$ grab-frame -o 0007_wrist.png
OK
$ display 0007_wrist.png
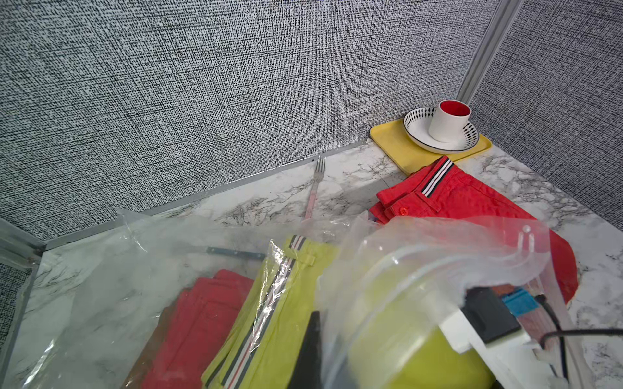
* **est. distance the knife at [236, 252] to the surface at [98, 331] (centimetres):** 22.2
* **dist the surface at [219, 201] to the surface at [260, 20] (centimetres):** 34.1
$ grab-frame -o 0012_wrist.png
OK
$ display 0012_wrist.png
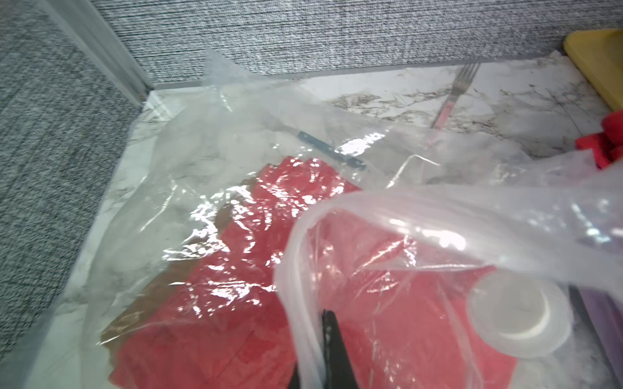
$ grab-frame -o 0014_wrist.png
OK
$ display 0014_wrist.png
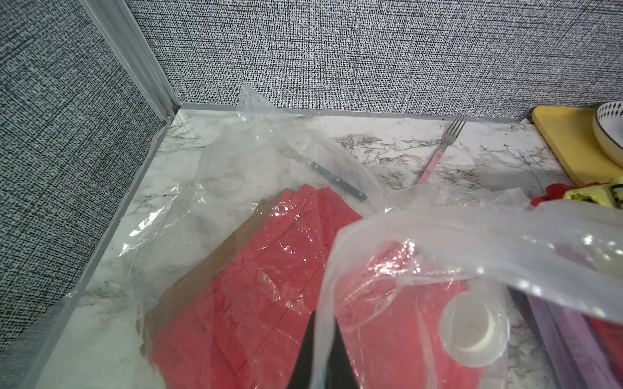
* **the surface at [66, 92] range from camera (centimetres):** 31.0
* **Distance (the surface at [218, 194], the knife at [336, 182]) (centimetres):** 19.8
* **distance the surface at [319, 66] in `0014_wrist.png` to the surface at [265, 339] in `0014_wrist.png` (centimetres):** 44.1
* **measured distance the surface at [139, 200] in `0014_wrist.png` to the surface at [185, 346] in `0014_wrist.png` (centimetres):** 25.7
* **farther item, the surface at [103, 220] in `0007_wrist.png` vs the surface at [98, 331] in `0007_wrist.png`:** surface at [103, 220] in `0007_wrist.png`
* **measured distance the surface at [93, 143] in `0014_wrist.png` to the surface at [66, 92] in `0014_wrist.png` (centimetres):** 6.9
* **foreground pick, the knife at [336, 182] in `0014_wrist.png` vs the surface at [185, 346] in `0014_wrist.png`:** surface at [185, 346] in `0014_wrist.png`
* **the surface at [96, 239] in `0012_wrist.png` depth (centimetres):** 28.6
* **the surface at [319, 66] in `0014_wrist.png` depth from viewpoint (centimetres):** 43.5
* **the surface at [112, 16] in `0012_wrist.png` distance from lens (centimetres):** 35.5
